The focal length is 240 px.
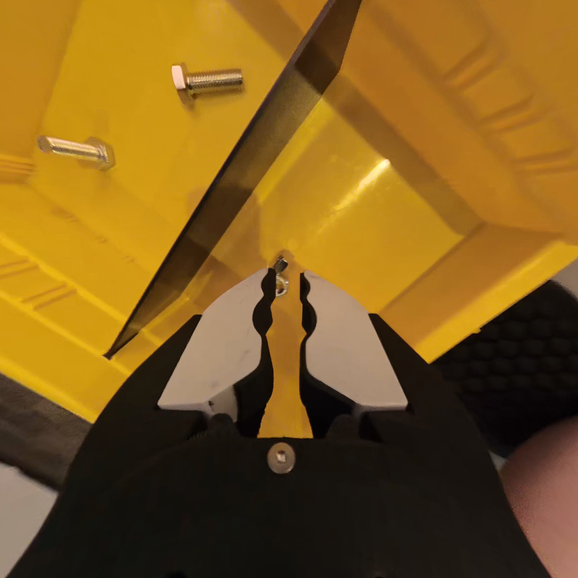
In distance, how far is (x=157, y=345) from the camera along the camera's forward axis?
153mm

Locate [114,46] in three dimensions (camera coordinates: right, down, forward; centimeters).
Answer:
(-10.0, -14.0, 14.0)

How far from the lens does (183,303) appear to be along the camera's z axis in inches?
7.50

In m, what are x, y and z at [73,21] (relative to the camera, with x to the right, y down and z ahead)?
(-0.122, -0.151, 0.137)

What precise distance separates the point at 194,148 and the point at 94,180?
0.078 m

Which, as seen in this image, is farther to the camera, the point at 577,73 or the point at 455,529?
the point at 577,73

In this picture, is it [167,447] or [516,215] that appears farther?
[516,215]

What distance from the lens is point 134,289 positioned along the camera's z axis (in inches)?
6.72

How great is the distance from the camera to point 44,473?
5.470 ft

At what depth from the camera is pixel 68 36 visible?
140 mm

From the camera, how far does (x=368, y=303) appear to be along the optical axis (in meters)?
0.187

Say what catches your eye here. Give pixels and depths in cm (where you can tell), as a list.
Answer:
- divider (250,187)
- yellow bin (359,203): 16.1 cm
- small nut (281,283)

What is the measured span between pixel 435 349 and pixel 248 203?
0.150 meters

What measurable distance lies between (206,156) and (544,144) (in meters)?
0.165

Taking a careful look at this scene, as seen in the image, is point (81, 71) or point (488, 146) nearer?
point (488, 146)

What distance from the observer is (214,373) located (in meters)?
0.072

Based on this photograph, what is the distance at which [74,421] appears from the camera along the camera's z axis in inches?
56.09

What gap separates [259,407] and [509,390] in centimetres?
21.4
